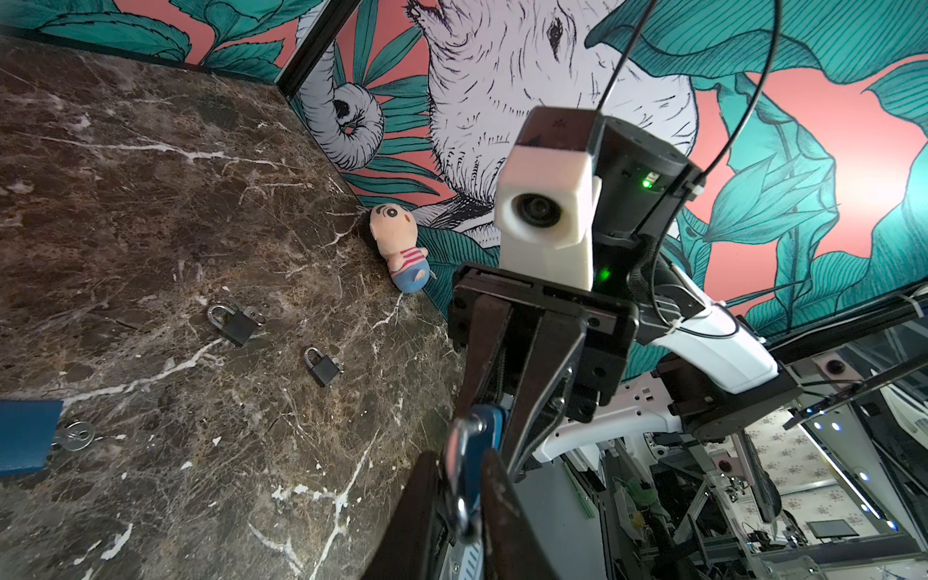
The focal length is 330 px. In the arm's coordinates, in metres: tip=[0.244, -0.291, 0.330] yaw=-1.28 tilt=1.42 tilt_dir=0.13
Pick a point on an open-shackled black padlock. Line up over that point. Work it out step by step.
Open-shackled black padlock: pixel (239, 323)
Where the gripper would land: (451, 467)
Error right in the picture ≈ -0.037 m
Error up in the picture ≈ 0.226 m
Picture right, in the arm's axes = (cos(yaw), sin(yaw)) = (cos(-1.28), sin(-1.28)) = (0.287, -0.958)
Picture up, in the arm's axes = (-sin(yaw), cos(yaw)) = (0.958, 0.287)
Move = error right × picture right + error up × picture up = -0.037 × (0.287, -0.958) + 0.226 × (0.958, 0.287) = (0.206, 0.100) m
Target = tip + move = (0.244, -0.291) + (0.206, 0.100) = (0.450, -0.191) m
Length of the move = √(0.206² + 0.100²) = 0.229 m
Lined up before moving (within 0.02 m)? 0.229 ≥ 0.02, so no
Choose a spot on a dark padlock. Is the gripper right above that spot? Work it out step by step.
Dark padlock: pixel (324, 369)
Where the gripper would land: (451, 467)
Error right in the picture ≈ 0.078 m (measured parallel to the ground, though from here the point appears left of the landing spot)
Error up in the picture ≈ 0.228 m
Picture right, in the arm's axes = (cos(yaw), sin(yaw)) = (cos(-1.28), sin(-1.28)) = (0.287, -0.958)
Picture up, in the arm's axes = (-sin(yaw), cos(yaw)) = (0.958, 0.287)
Move = error right × picture right + error up × picture up = 0.078 × (0.287, -0.958) + 0.228 × (0.958, 0.287) = (0.241, -0.009) m
Target = tip + move = (0.244, -0.291) + (0.241, -0.009) = (0.485, -0.300) m
Length of the move = √(0.241² + (-0.009)²) = 0.241 m
Lined up (within 0.02 m)? 0.241 ≥ 0.02, so no
